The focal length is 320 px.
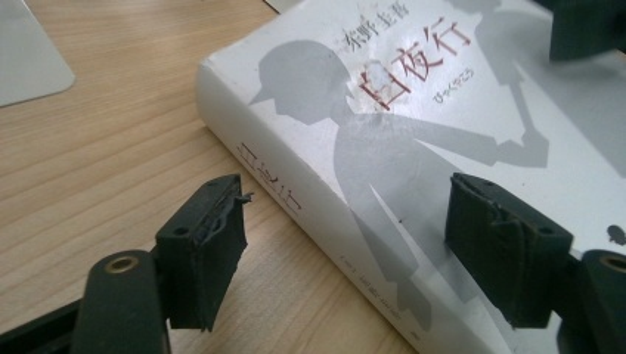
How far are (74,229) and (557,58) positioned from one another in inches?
7.97

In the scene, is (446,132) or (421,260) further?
(446,132)

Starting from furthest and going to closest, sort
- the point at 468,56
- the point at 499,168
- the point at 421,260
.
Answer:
the point at 468,56 → the point at 499,168 → the point at 421,260

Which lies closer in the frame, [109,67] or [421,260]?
[421,260]

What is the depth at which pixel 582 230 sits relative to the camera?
4.34 inches

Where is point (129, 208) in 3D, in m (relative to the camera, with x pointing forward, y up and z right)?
(0.131, -0.013, -0.076)

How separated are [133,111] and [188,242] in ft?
0.413

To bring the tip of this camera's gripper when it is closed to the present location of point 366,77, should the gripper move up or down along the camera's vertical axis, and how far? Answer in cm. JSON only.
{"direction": "up", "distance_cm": 4.8}

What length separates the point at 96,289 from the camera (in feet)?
0.171

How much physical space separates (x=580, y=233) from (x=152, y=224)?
15.9cm

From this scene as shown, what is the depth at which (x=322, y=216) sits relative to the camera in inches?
4.74

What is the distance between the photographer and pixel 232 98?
129 mm

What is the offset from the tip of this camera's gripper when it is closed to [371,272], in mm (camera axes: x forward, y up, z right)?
(1, -27, 11)

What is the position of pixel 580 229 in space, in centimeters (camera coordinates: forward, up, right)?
(11.1, -1.8, 9.3)

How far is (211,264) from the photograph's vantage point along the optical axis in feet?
0.222

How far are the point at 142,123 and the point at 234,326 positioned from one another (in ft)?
0.344

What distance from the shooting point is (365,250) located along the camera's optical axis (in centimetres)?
11.2

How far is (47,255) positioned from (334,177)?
0.107 m

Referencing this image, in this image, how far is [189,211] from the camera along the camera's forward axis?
0.071 meters

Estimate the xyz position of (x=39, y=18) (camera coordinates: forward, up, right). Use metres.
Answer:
(0.175, 0.087, -0.151)

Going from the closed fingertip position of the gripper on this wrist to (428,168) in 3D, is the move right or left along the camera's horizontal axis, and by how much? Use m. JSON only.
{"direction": "right", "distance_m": 0.030}

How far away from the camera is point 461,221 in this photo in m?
0.088

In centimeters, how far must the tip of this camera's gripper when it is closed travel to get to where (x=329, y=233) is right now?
1.7

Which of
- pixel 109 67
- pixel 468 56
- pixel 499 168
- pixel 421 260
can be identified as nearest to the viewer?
pixel 421 260

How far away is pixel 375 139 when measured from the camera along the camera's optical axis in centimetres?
11.4

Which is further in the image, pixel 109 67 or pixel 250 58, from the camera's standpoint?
pixel 109 67

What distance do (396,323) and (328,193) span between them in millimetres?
58
